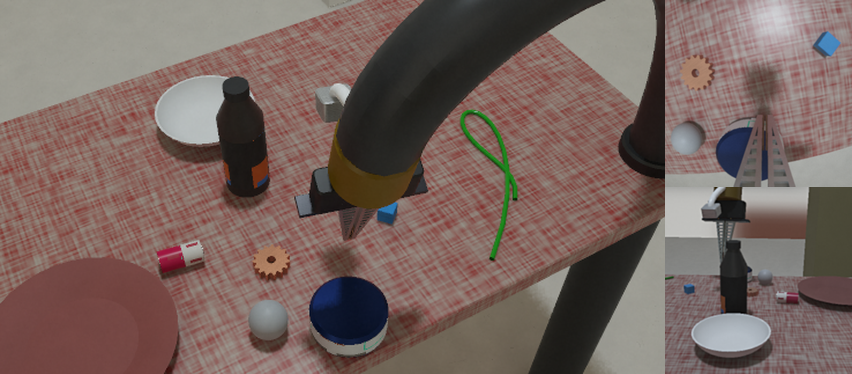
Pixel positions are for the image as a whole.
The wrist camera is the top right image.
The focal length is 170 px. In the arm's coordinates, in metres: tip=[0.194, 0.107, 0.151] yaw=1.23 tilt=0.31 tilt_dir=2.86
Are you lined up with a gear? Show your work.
Gear: at (691, 73)
Spot straight below the gripper: (766, 96)
Offset right in the image ≈ -0.089 m
Offset up in the image ≈ 0.031 m
Image right, in the arm's axes = (cos(yaw), sin(yaw)) = (cos(1.23), sin(1.23)) = (0.334, 0.942)
Image up, in the arm's axes = (-sin(yaw), cos(yaw)) = (-0.942, 0.334)
Move = offset right × image right + offset up × image up = -0.089 × (0.334, 0.942) + 0.031 × (-0.942, 0.334) = (-0.059, -0.073) m
New position = tip + move = (0.194, 0.107) + (-0.059, -0.073) = (0.135, 0.034) m
Distance to move = √((-0.059)² + (-0.073)²) = 0.094 m
Lined up (within 0.02 m)? 0.094 ≥ 0.02, so no
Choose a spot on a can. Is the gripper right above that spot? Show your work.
Can: at (737, 146)
Spot straight below the gripper: (766, 96)
Offset right in the image ≈ -0.032 m
Offset up in the image ≈ -0.050 m
Image right, in the arm's axes = (cos(yaw), sin(yaw)) = (cos(1.23), sin(1.23)) = (0.334, 0.942)
Image up, in the arm's axes = (-sin(yaw), cos(yaw)) = (-0.942, 0.334)
Move = offset right × image right + offset up × image up = -0.032 × (0.334, 0.942) + (-0.050) × (-0.942, 0.334) = (0.036, -0.047) m
New position = tip + move = (0.194, 0.107) + (0.036, -0.047) = (0.230, 0.060) m
Distance to move = √(0.036² + (-0.047)²) = 0.059 m
Lined up (within 0.02 m)? 0.059 ≥ 0.02, so no
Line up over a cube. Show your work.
Cube: at (827, 44)
Spot straight below the gripper: (766, 96)
Offset right in the image ≈ 0.065 m
Offset up in the image ≈ 0.064 m
Image right, in the arm's axes = (cos(yaw), sin(yaw)) = (cos(1.23), sin(1.23)) = (0.334, 0.942)
Image up, in the arm's axes = (-sin(yaw), cos(yaw)) = (-0.942, 0.334)
Move = offset right × image right + offset up × image up = 0.065 × (0.334, 0.942) + 0.064 × (-0.942, 0.334) = (-0.039, 0.083) m
New position = tip + move = (0.194, 0.107) + (-0.039, 0.083) = (0.155, 0.190) m
Distance to move = √((-0.039)² + 0.083²) = 0.092 m
Lined up before moving (within 0.02 m)? 0.092 ≥ 0.02, so no
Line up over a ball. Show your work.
Ball: at (686, 138)
Spot straight below the gripper: (766, 96)
Offset right in the image ≈ -0.094 m
Offset up in the image ≈ -0.043 m
Image right, in the arm's axes = (cos(yaw), sin(yaw)) = (cos(1.23), sin(1.23)) = (0.334, 0.942)
Image up, in the arm's axes = (-sin(yaw), cos(yaw)) = (-0.942, 0.334)
Move = offset right × image right + offset up × image up = -0.094 × (0.334, 0.942) + (-0.043) × (-0.942, 0.334) = (0.009, -0.103) m
New position = tip + move = (0.194, 0.107) + (0.009, -0.103) = (0.203, 0.004) m
Distance to move = √(0.009² + (-0.103)²) = 0.103 m
Lined up before moving (within 0.02 m)? 0.103 ≥ 0.02, so no
